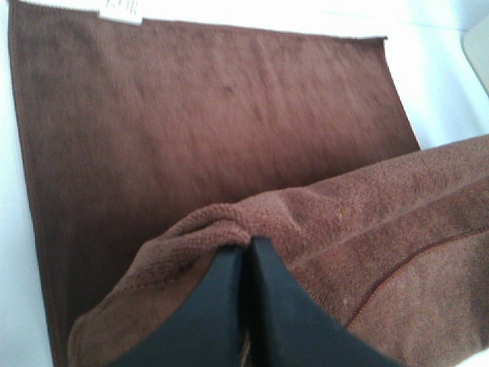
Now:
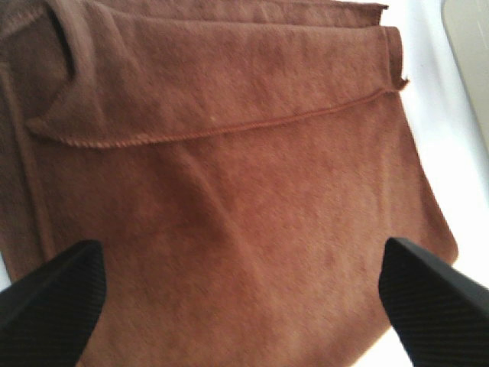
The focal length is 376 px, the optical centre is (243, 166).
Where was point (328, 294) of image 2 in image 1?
hidden
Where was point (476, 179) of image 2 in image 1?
out of view
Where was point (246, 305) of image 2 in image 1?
hidden
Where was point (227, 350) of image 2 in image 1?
hidden
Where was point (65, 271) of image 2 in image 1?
on the gripper
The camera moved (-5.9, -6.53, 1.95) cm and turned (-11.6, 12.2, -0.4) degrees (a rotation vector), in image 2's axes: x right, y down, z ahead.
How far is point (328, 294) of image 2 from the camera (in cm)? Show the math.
Match in image 1: hidden, so can't triangulate
Estimated depth ≈ 26.8 cm
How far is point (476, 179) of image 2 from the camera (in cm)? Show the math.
Match in image 1: out of view, so can't triangulate
Estimated depth ≈ 46.3 cm
